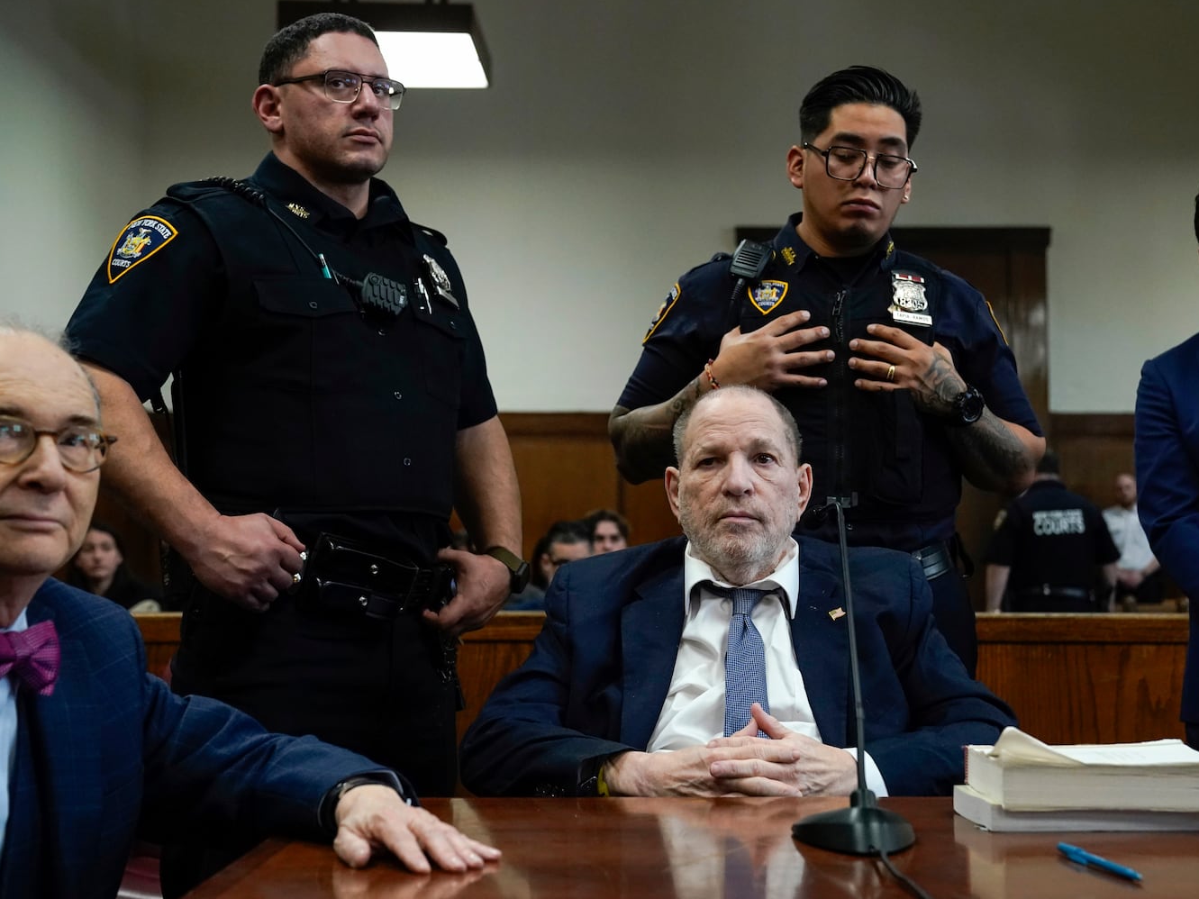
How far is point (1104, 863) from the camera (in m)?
1.33
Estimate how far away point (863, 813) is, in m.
1.39
